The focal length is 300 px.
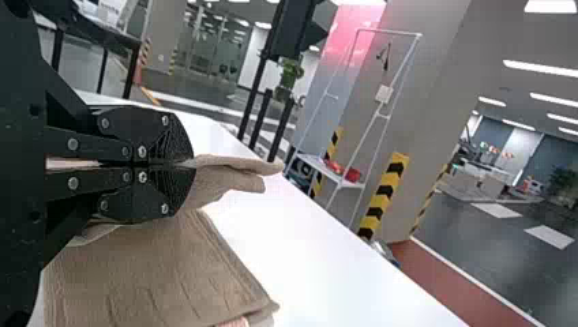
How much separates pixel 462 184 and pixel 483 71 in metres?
4.756

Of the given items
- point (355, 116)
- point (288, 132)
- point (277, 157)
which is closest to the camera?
point (355, 116)

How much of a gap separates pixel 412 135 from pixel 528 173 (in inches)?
444.23

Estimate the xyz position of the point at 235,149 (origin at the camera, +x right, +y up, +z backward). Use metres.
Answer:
(-0.154, 0.035, -0.783)

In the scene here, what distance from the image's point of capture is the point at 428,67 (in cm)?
203.6

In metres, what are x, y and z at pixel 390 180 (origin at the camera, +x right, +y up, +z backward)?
(0.725, -0.137, -2.207)

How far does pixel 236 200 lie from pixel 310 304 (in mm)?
233

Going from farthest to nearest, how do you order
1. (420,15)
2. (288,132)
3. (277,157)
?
(288,132), (277,157), (420,15)

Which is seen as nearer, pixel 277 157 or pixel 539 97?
pixel 277 157

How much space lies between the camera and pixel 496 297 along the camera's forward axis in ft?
7.789

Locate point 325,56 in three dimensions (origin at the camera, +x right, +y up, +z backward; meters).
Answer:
(0.305, 1.020, -2.847)

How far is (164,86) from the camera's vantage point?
6.328m

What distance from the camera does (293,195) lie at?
0.606 metres

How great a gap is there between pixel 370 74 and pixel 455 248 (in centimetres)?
213.4

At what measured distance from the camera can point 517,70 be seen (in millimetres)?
5608

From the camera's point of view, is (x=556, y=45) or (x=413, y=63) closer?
(x=413, y=63)

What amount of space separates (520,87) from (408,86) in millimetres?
6269

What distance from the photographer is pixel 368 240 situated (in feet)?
7.657

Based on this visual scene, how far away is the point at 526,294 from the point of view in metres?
2.641

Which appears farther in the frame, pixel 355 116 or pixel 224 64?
pixel 224 64

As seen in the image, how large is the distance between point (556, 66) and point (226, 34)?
25.313ft

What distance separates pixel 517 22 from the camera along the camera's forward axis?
7.566 feet

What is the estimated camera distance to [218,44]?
28.554ft
